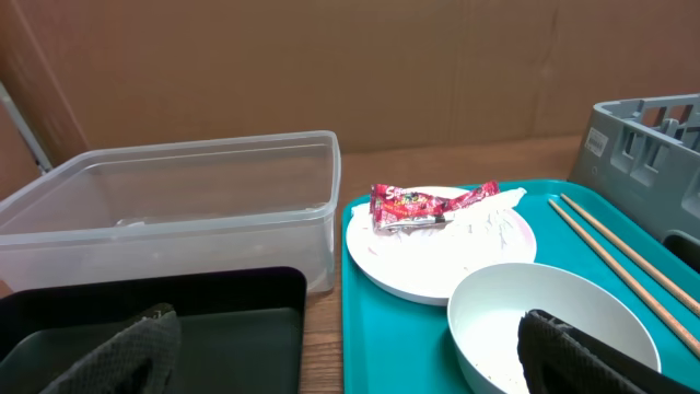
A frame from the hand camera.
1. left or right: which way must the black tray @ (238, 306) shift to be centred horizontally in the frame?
right
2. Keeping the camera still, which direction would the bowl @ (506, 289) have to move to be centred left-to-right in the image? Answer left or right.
left
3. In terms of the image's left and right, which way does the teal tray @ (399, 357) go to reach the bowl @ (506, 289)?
right
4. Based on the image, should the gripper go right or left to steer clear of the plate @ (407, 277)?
left
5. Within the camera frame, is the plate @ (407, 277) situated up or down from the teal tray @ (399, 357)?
up
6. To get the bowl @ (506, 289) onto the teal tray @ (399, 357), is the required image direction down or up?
down
